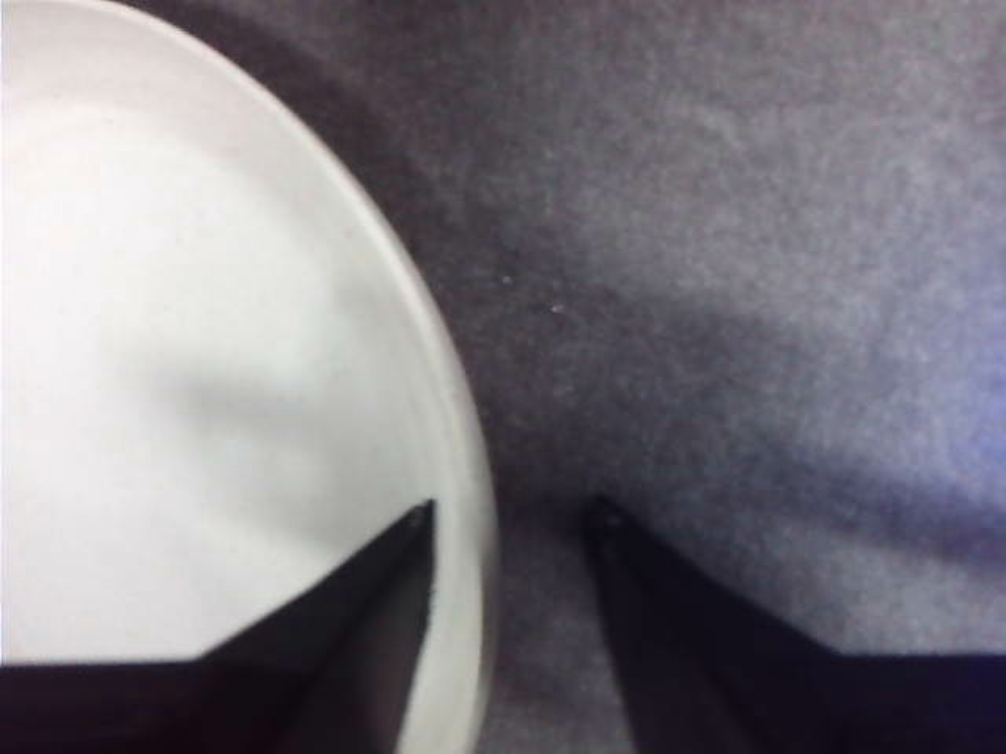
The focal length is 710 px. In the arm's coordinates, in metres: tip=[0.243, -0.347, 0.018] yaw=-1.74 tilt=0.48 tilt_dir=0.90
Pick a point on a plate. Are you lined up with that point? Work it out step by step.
Plate: pixel (236, 388)
Where the gripper would land: (514, 522)
Offset right in the picture ≈ -0.059 m
Offset up in the picture ≈ 0.023 m
Picture right, in the arm's axes = (cos(yaw), sin(yaw)) = (cos(-1.74), sin(-1.74)) = (-0.168, -0.986)
Picture up, in the arm's axes = (-sin(yaw), cos(yaw)) = (0.986, -0.168)
Move = offset right × picture right + offset up × picture up = -0.059 × (-0.168, -0.986) + 0.023 × (0.986, -0.168) = (0.033, 0.054) m
Target = tip + move = (0.243, -0.347) + (0.033, 0.054) = (0.276, -0.293) m
Length of the move = √(0.033² + 0.054²) = 0.063 m
Lined up (within 0.02 m)? 0.063 ≥ 0.02, so no
